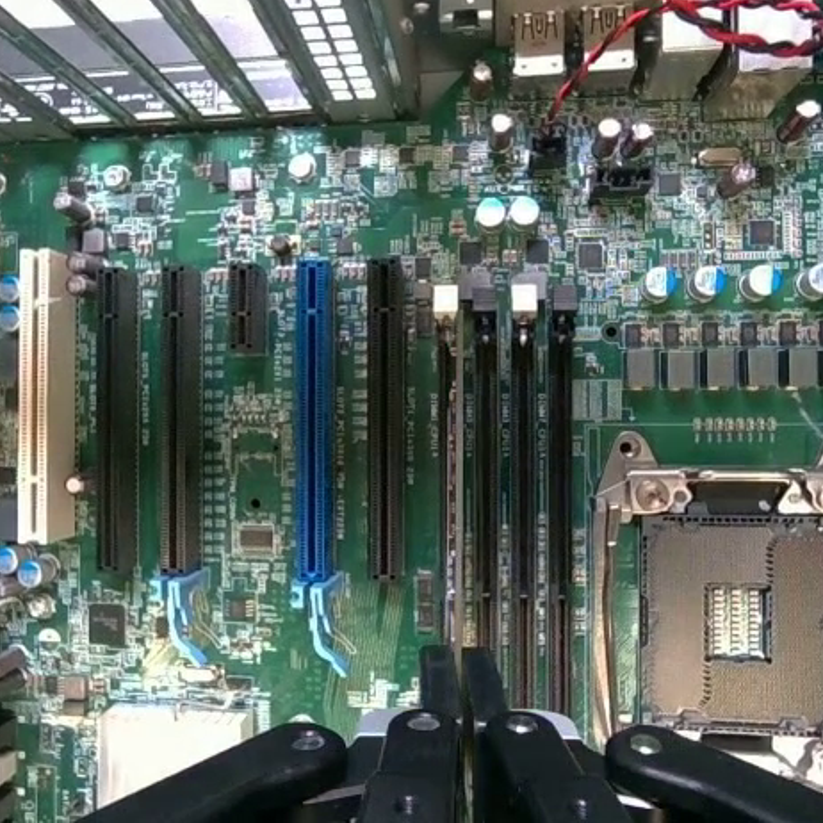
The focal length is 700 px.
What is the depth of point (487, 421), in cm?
19.8
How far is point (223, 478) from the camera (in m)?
0.211
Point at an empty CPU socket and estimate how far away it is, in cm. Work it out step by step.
Position in the image: (733, 619)
Edge pixels: (738, 730), (740, 516)
Size in pixels = sqrt((740 - 738)^2 + (730 - 516)^2) = 214 px
Physical size: about 5.8 cm
Distance from the camera = focal length * physical size / size in pixels = 700 * 5.8 / 214 = 19.0 cm
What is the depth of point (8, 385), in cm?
21.8
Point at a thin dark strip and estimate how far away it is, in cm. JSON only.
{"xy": [451, 485], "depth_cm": 19.7}
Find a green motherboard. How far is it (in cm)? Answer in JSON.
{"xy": [244, 505], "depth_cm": 21.0}
